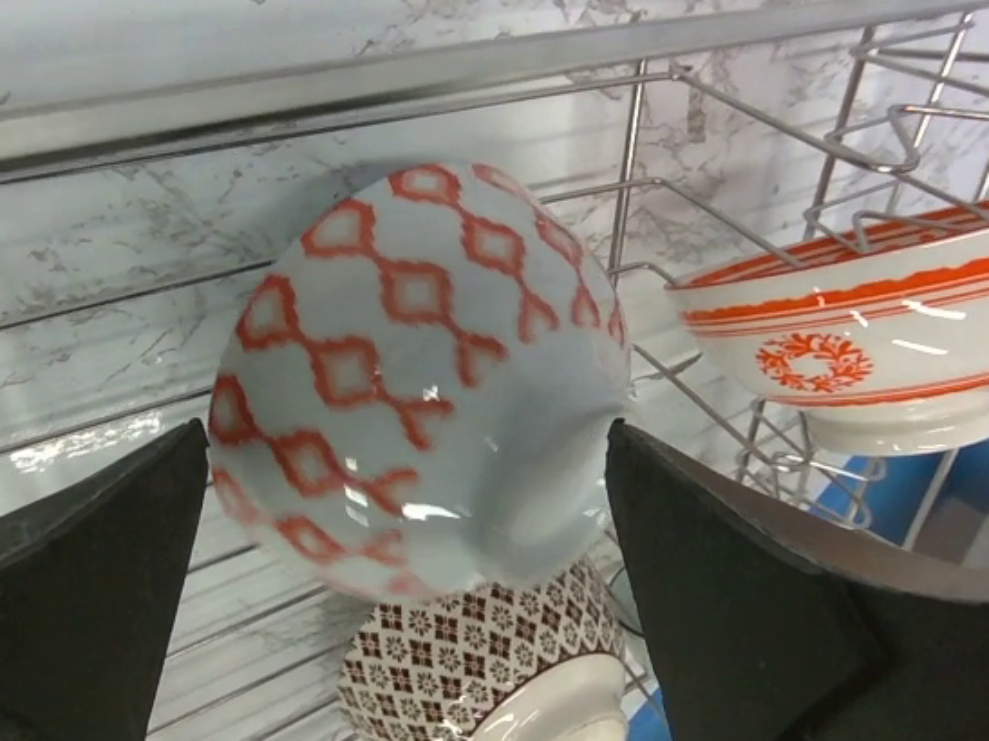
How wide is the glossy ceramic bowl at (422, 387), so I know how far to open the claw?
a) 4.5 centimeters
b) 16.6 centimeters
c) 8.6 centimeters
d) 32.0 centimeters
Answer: c
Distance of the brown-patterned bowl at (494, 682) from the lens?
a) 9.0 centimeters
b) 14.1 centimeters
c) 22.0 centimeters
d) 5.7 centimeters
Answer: c
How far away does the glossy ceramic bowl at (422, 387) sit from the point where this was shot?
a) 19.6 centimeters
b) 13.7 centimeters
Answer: b
